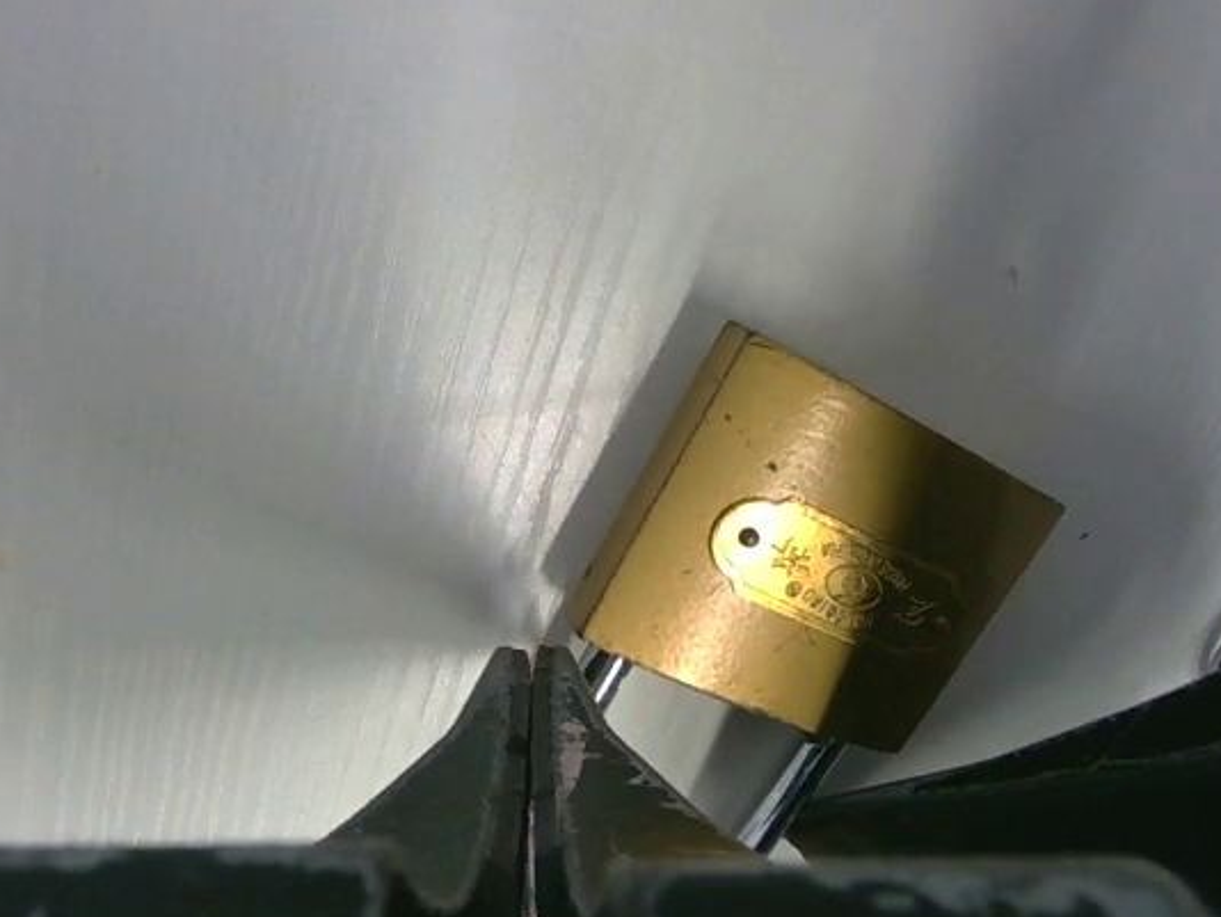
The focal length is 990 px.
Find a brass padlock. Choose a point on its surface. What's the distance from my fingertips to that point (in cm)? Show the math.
Where the fingertips would meet: at (533, 666), depth: about 14.9 cm
Brass padlock: at (824, 540), depth: about 14.4 cm
Forward = object depth - fingertip depth = 14.4 - 14.9 = -0.5 cm
Right of the fingertips: about 4.3 cm
Down from the fingertips: about -1.9 cm
Distance = sqrt(forward^2 + right^2 + down^2) = sqrt((-0.5)^2 + 4.3^2 + (-1.9)^2) = 4.7 cm
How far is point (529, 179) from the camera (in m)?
0.130
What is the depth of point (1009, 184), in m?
0.147
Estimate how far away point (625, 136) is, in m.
0.131
